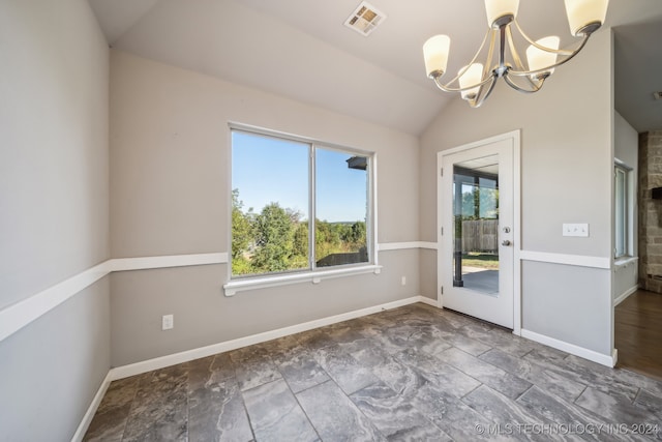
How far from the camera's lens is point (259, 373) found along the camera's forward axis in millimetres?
2025

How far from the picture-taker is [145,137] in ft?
6.66

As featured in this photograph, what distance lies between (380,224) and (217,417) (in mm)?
2605

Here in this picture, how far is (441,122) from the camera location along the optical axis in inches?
138

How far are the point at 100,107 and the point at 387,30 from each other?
7.79 feet

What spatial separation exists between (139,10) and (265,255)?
7.09 feet

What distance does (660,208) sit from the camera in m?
4.16

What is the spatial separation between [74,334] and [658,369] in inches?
164

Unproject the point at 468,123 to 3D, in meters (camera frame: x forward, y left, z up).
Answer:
(3.17, -1.73, 1.23)

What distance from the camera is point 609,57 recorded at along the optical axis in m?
2.10

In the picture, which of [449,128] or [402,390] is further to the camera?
[449,128]

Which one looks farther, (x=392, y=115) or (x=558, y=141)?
(x=392, y=115)

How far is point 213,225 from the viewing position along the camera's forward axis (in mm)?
2314

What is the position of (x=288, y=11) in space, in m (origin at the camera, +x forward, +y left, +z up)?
(2.03, 0.35, 1.69)

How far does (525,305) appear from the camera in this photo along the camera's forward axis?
8.67 feet

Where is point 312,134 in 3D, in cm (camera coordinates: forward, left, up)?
(287, 21, 99)

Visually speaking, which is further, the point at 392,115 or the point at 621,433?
the point at 392,115

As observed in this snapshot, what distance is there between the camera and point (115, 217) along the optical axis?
6.31 feet

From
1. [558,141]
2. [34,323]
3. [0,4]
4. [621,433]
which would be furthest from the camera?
[558,141]

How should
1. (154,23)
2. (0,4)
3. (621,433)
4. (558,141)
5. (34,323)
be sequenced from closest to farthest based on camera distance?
(0,4) < (34,323) < (621,433) < (154,23) < (558,141)

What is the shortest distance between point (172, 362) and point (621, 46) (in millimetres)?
4821

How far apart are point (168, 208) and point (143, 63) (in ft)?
3.87

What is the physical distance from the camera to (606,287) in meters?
2.14
